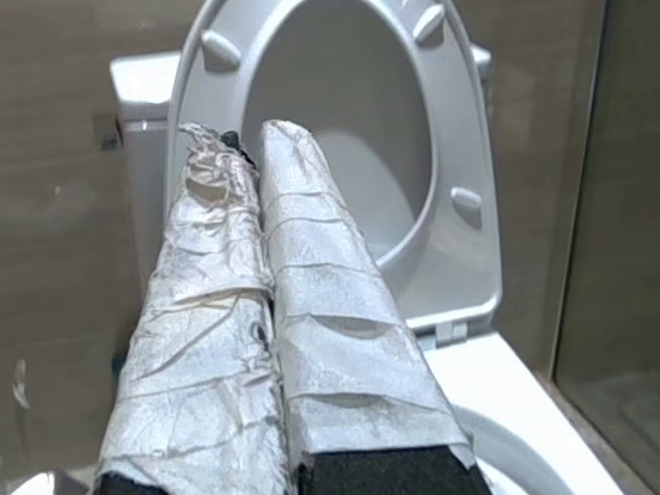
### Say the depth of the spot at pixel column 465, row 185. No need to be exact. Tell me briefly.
36 inches or so.

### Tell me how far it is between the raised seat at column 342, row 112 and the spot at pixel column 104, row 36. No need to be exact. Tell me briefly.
Around 15 inches.

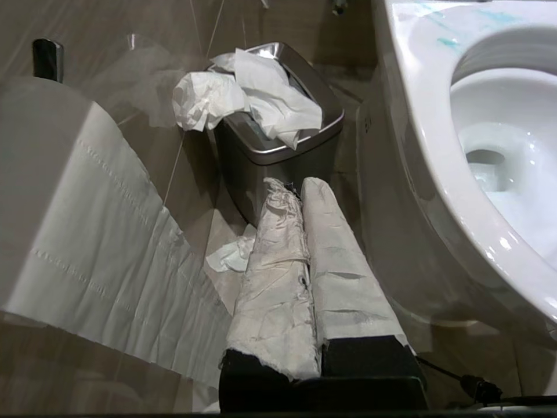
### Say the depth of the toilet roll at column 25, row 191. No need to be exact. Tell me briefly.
6 inches or so.

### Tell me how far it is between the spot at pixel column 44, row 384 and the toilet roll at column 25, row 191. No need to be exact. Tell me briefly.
Around 9 inches.

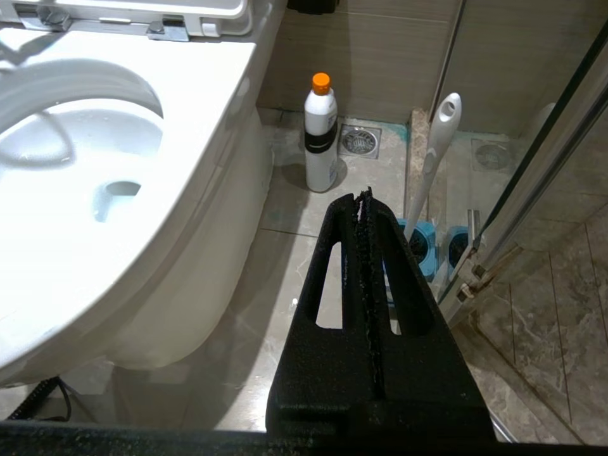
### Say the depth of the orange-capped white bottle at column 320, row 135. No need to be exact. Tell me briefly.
30 inches or so.

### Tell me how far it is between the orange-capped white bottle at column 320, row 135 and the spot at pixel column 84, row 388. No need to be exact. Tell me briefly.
Around 25 inches.

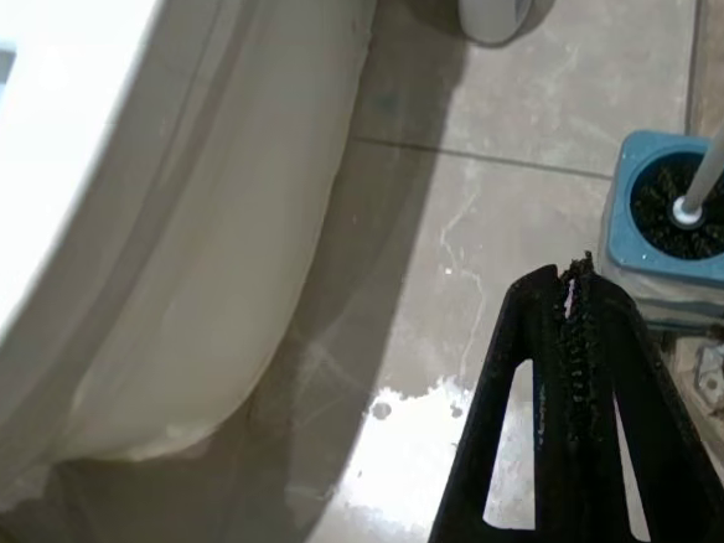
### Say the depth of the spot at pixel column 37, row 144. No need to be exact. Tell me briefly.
12 inches or so.

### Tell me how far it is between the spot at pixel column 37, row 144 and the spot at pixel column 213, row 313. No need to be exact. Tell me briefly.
Around 11 inches.

